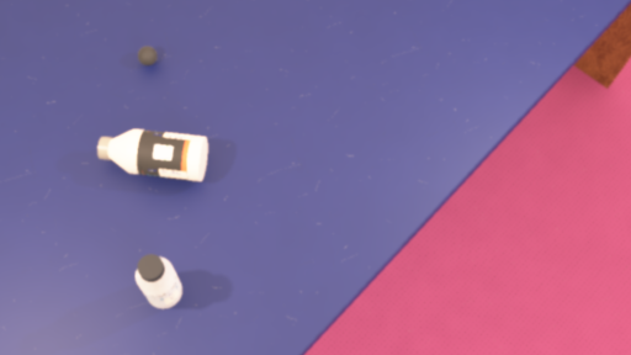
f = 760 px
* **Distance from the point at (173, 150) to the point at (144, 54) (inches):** 7
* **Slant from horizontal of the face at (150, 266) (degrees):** 0
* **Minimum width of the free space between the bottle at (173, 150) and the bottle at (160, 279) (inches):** 5
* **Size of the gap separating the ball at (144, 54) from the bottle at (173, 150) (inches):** 5
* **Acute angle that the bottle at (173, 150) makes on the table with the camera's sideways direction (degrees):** 6
